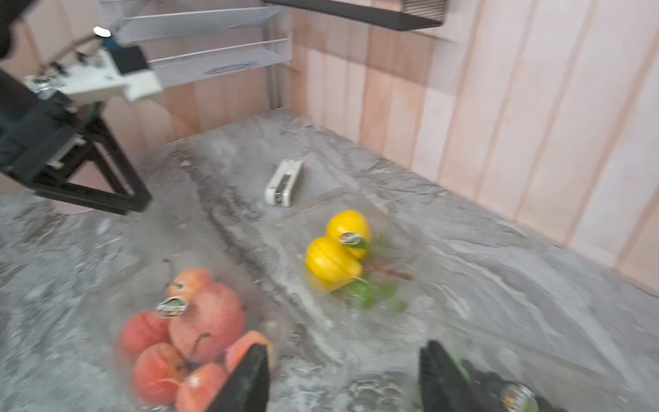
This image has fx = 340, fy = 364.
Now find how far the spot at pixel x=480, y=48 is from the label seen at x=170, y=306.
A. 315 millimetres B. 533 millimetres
B.

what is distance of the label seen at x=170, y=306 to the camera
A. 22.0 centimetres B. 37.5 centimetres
B.

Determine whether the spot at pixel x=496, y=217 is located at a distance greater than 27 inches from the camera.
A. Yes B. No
B.

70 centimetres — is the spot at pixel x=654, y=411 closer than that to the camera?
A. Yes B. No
A.

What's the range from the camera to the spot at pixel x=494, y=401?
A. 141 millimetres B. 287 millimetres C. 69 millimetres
B.

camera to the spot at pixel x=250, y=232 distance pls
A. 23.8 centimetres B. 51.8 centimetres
B.

